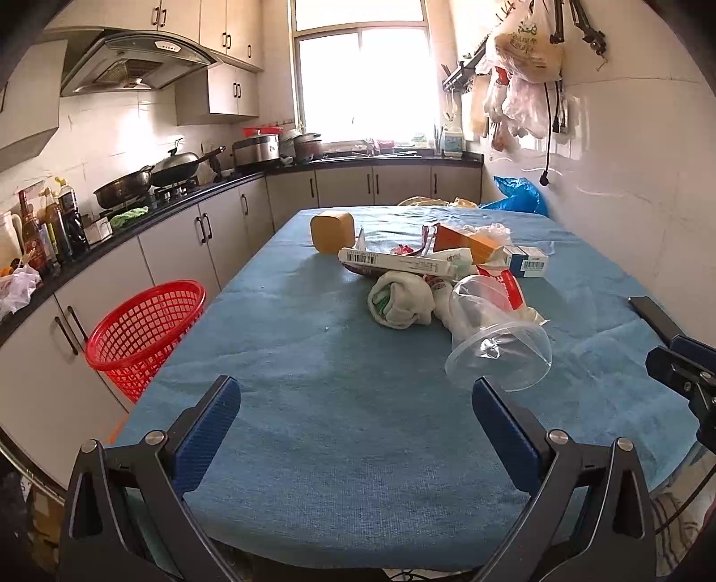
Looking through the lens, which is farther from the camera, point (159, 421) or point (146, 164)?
point (146, 164)

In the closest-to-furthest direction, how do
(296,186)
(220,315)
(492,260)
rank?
(220,315) → (492,260) → (296,186)

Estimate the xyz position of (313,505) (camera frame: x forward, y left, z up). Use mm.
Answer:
(121, 24, -117)

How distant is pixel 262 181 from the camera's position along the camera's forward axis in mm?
1637

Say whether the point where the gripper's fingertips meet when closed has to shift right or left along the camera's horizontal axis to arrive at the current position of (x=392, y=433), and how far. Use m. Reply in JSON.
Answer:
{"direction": "right", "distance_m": 0.024}

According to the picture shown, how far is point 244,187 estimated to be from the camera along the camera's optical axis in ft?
4.666

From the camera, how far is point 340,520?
11.2 cm

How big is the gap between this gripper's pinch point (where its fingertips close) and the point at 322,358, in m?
0.104

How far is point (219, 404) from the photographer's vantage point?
0.089m

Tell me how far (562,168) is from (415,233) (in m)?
0.675

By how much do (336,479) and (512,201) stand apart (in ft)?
3.424

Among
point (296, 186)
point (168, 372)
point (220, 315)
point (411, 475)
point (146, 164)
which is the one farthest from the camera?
point (296, 186)

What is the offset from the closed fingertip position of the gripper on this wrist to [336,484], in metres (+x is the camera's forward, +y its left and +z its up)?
(0.003, 0.011, -0.074)

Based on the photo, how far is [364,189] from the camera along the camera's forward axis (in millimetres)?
1660

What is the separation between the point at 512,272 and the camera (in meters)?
0.332

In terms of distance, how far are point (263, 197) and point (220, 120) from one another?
82.1 centimetres

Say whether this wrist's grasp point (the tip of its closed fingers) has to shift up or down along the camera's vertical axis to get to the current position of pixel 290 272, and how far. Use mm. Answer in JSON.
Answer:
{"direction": "up", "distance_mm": 69}

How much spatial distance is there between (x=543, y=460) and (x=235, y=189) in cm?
159.9

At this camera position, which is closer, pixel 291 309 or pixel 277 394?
pixel 277 394

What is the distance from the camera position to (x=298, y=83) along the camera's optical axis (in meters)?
1.770

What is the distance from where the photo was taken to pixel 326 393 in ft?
0.644

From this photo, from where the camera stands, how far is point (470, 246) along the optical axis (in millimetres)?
351

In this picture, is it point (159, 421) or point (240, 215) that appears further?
point (240, 215)

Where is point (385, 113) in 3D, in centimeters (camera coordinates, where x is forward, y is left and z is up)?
(185.8, -23.8, 149.6)

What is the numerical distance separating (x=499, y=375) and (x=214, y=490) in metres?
0.210

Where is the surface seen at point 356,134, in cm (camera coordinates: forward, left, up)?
(198.7, -0.6, 134.1)

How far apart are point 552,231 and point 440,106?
1770mm
